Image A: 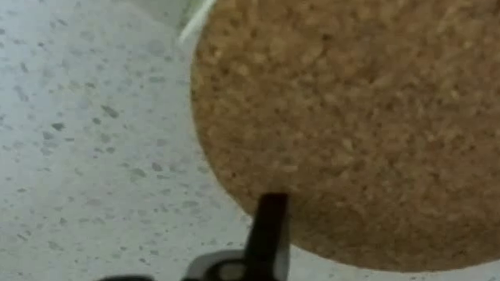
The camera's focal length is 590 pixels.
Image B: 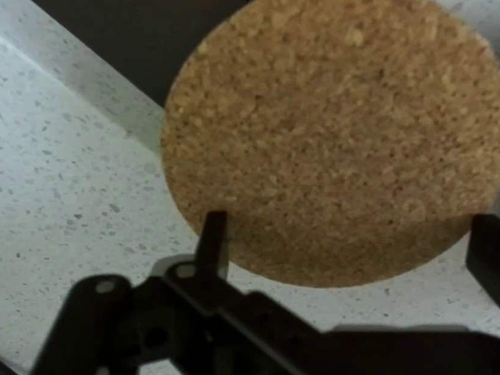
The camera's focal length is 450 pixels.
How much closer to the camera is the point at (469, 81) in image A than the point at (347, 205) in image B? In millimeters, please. 27 mm.
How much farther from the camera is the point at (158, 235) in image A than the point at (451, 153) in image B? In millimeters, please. 87 mm.
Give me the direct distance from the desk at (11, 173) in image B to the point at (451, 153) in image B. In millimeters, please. 175 mm.
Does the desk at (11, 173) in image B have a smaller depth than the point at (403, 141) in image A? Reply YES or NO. NO.
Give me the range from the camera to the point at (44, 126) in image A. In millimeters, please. 194 mm.
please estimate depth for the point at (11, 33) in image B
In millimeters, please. 167 mm.
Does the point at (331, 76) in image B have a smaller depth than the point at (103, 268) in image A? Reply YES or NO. YES.
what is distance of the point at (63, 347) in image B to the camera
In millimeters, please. 90 mm.
